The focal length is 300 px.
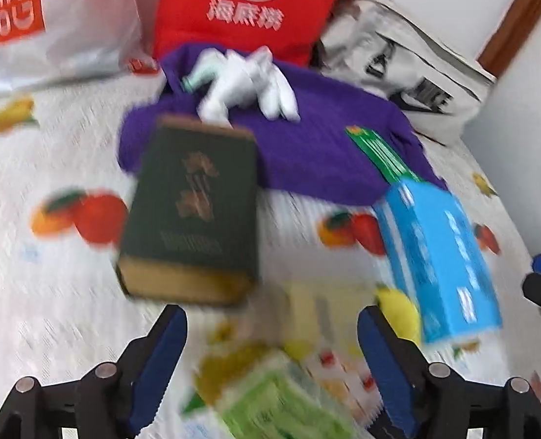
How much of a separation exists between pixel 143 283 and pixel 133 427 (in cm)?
11.3

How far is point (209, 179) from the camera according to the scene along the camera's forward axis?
0.595 ft

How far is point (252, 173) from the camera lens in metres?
0.198

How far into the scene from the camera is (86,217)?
20.6cm

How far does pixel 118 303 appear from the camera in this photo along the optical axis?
0.590 ft

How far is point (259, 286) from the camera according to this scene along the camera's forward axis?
0.221m

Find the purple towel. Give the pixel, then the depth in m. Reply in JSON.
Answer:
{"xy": [316, 151], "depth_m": 0.328}

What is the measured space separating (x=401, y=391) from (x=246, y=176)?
156mm

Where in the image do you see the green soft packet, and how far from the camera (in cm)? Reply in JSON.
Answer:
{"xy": [284, 418], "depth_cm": 13.7}

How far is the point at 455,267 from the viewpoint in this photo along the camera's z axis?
218 mm

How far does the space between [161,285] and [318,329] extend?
0.104 m

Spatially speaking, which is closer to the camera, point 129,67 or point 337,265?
point 337,265

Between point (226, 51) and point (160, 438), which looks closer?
point (160, 438)

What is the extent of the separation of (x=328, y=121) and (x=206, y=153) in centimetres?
24.1

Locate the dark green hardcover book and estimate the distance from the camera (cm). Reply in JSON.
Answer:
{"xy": [191, 210], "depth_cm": 16.5}

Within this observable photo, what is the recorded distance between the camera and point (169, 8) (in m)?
0.297

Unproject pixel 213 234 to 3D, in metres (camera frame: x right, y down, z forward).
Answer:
(-0.031, 0.008, 0.161)

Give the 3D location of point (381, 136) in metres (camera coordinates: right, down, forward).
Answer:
(0.161, -0.122, 0.406)

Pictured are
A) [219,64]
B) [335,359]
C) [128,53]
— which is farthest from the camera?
[128,53]

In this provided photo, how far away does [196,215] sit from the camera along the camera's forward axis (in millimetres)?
164
